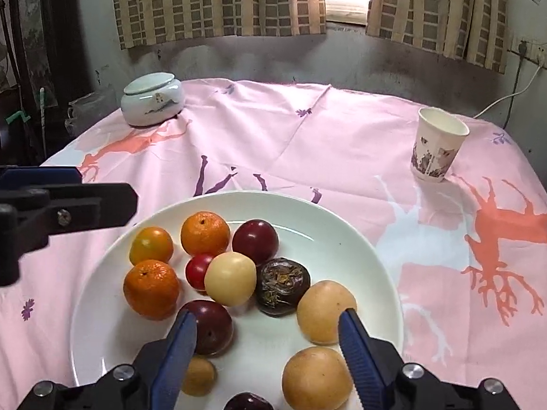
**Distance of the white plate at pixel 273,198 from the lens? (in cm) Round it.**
28 cm.

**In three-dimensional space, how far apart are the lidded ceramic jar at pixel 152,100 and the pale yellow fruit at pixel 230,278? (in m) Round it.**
0.44 m.

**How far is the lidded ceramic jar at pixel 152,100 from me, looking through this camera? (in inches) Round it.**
19 in.

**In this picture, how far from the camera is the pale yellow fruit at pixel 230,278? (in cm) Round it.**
20 cm.

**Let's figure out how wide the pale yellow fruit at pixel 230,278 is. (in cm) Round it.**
4 cm.

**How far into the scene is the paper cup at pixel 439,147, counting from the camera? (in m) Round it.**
0.30 m.

